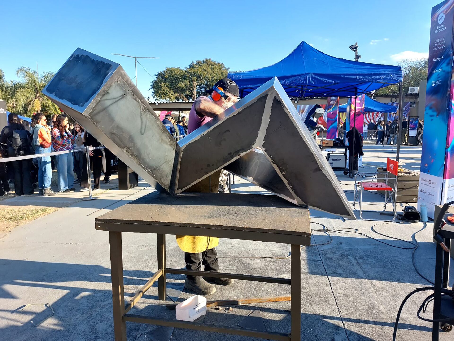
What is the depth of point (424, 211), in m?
4.80
